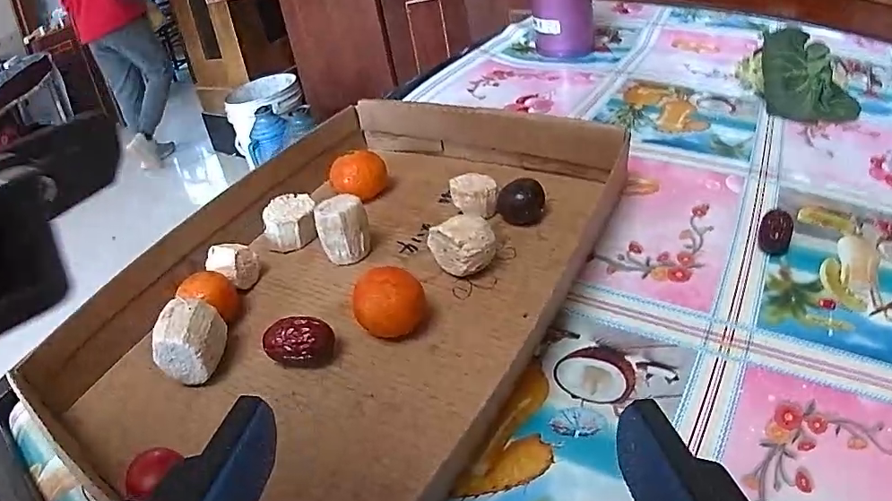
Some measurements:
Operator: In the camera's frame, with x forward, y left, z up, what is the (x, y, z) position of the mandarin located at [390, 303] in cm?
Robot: 22.7, 2.2, -1.9
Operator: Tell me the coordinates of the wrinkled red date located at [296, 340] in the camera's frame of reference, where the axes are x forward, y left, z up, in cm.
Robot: 22.5, 6.3, -3.5
